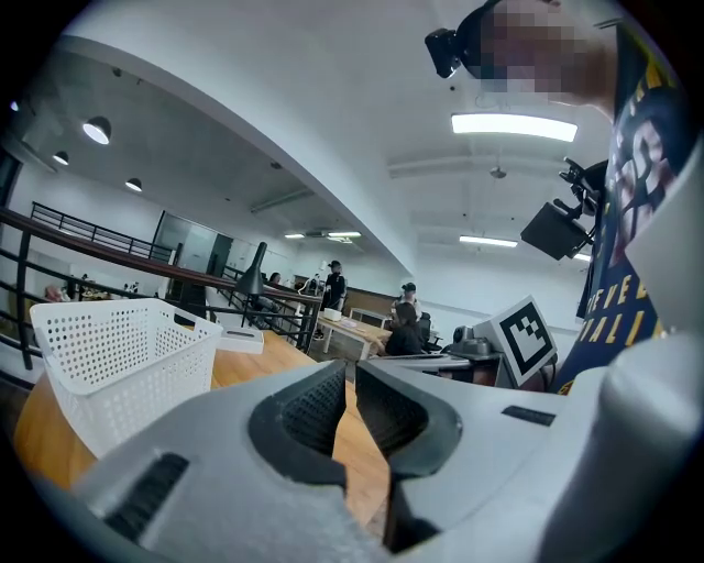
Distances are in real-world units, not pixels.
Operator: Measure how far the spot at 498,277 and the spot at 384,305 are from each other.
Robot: 3.23 m.
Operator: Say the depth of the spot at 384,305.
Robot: 4.80 m.
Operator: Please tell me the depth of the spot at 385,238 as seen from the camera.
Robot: 2.91 m.
